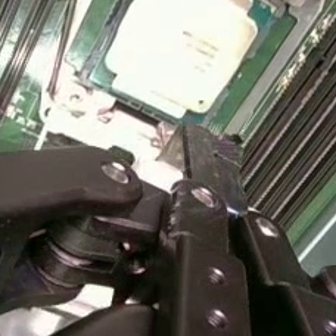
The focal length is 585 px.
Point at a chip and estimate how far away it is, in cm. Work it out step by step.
Pixel: (186, 31)
Endpoints: (127, 11), (233, 74)
Apparent size = √((233 - 127)² + (74 - 11)²) = 123 px
Physical size ≈ 4.3 cm
Distance = focal length × physical size / apparent size = 585 × 4.3 / 123 = 20.5 cm
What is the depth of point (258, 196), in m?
0.238
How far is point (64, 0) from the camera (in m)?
0.196
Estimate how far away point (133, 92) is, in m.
0.208
